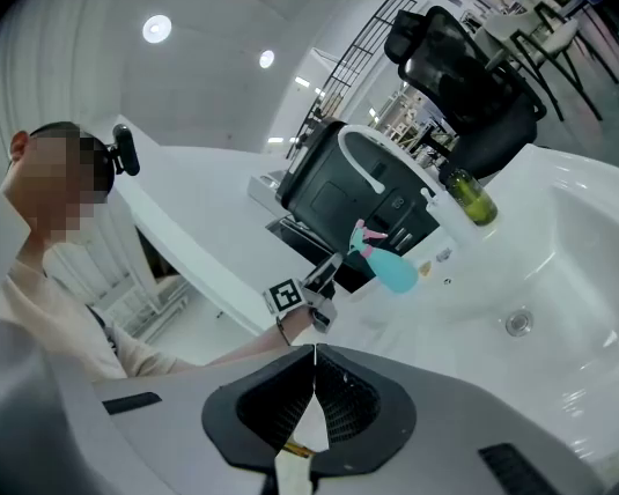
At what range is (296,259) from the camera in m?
0.629

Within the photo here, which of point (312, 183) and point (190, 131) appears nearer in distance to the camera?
point (312, 183)

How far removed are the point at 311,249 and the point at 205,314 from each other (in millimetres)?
3355

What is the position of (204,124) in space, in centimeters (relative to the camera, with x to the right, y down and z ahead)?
(-254.9, -302.1, 347.1)

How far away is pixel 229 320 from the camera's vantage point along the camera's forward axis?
3.392 metres

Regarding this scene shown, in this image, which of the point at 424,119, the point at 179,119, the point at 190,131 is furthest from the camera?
the point at 190,131

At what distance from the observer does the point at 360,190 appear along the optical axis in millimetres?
729

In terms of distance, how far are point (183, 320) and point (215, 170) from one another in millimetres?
2929

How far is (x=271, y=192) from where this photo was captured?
6.823ft

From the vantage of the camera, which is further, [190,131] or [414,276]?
[190,131]

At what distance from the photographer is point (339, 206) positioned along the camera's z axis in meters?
0.782

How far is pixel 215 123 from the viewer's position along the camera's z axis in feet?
12.251

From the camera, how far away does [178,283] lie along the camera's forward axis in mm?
2733

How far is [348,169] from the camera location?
0.719 meters

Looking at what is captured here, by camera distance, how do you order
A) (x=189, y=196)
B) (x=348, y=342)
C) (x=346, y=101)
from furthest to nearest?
(x=346, y=101) → (x=189, y=196) → (x=348, y=342)

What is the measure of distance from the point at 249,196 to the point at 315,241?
1508mm

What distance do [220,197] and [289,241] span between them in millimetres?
606

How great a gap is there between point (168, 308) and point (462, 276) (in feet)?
13.249

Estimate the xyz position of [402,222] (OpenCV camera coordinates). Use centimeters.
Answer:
(40.4, -11.3, 71.3)

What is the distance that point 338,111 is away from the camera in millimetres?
4600

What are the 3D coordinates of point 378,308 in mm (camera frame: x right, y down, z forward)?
(183, 159, 425)

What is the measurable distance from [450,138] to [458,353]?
1.302 meters

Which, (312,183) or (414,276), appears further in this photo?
(312,183)
